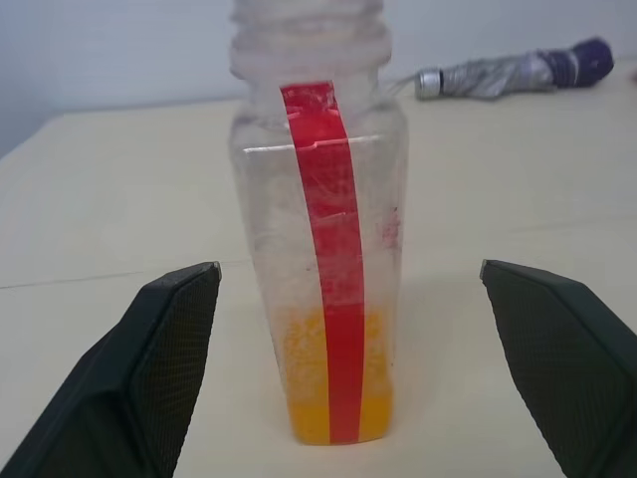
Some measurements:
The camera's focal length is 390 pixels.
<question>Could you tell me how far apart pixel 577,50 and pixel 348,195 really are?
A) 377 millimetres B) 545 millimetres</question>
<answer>B</answer>
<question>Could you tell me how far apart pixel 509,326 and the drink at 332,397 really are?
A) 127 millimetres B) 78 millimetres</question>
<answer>B</answer>
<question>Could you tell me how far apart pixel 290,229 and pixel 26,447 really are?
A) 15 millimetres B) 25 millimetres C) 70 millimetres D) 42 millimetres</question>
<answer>C</answer>
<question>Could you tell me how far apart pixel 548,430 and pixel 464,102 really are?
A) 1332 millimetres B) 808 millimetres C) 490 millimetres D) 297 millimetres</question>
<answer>C</answer>
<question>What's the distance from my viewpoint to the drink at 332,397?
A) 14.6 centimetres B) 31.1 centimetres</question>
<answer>A</answer>
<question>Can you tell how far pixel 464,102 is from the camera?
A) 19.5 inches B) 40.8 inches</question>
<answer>A</answer>
